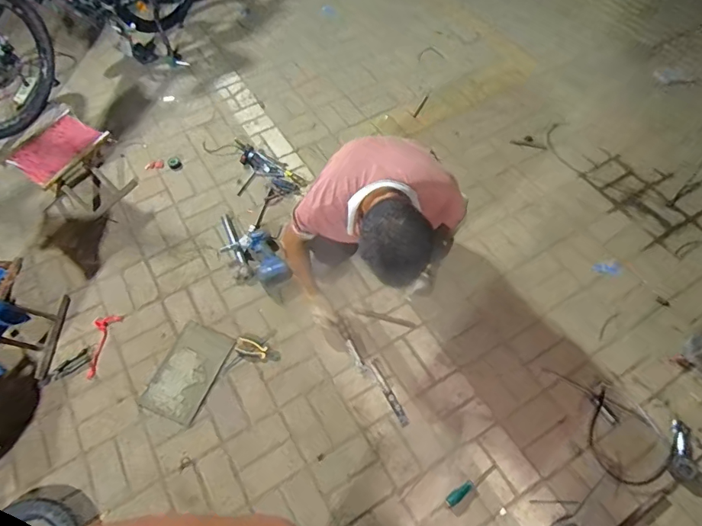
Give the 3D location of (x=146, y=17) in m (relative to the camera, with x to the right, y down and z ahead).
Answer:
(-1.074, -1.292, 2.224)

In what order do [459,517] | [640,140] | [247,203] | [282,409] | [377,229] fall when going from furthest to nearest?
[640,140]
[247,203]
[282,409]
[459,517]
[377,229]

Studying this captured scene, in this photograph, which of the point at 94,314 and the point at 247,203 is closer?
the point at 94,314

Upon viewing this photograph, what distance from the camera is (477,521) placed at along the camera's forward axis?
124.0 cm

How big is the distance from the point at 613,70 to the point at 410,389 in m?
2.049

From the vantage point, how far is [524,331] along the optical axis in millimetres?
1510

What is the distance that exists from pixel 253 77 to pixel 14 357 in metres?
1.616

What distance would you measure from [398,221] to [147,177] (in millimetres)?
1320

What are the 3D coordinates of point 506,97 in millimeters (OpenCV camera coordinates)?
(758, -810, 2165)

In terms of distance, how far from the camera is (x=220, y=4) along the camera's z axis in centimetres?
235.6

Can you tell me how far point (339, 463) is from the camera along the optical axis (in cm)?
130.7

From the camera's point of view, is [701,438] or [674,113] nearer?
[701,438]

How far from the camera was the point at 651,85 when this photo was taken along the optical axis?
7.440ft

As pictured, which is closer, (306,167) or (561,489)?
(561,489)

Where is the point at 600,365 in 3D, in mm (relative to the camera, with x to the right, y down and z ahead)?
(833, 345, 1496)

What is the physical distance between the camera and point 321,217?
119.1 centimetres

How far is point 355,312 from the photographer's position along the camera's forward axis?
1527 mm

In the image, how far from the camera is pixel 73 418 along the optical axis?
1.341 m

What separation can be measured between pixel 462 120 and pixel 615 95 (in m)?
0.837

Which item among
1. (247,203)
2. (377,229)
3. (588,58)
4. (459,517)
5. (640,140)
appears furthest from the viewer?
(588,58)

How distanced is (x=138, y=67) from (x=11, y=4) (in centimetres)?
59.5

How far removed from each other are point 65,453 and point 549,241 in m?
1.820

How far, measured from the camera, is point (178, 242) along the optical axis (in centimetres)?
169.4
